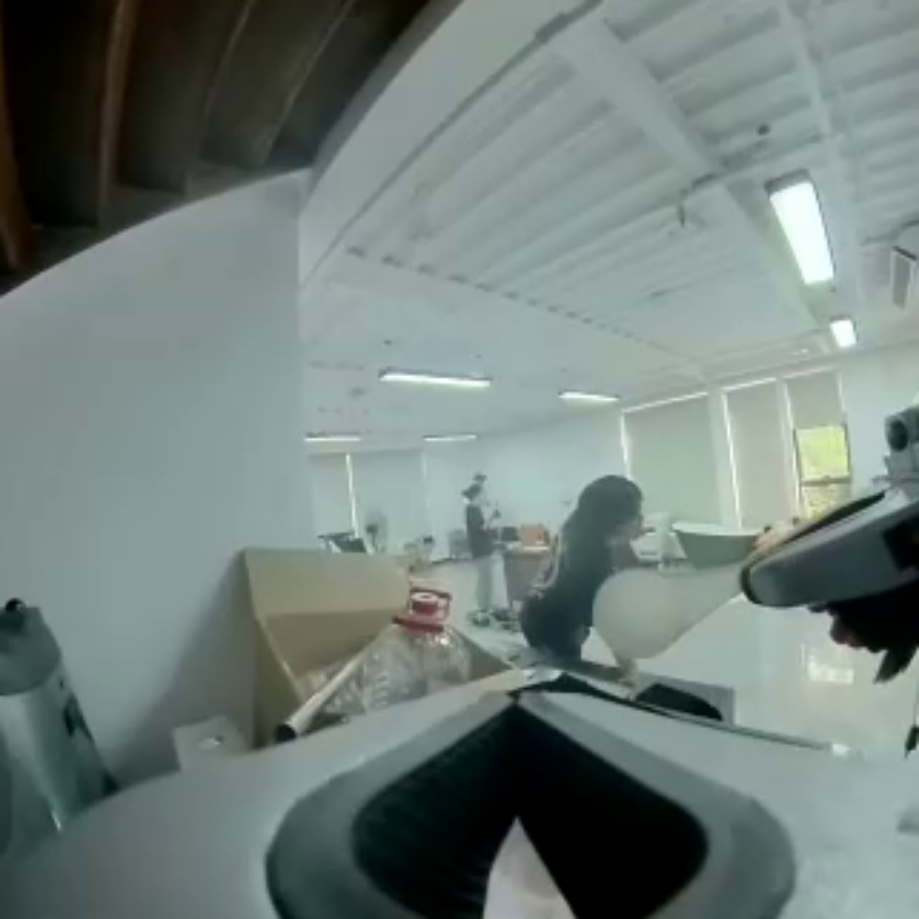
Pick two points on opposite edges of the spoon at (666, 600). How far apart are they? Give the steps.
Actual size ≈ 3.8 cm
Edge pixels: (641, 567), (686, 627)
Size in the image = sqrt((686 - 641)^2 + (627 - 567)^2) = 75 px
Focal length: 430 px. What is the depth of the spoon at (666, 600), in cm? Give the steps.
Distance from the camera = focal length * actual size / size in the image = 430 * 3.8 / 75 = 21.8 cm
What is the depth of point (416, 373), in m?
3.56
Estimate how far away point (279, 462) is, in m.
1.35
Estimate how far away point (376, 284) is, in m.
2.26
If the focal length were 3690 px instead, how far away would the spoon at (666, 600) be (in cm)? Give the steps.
Distance from the camera = focal length * actual size / size in the image = 3690 * 3.8 / 75 = 187.0 cm
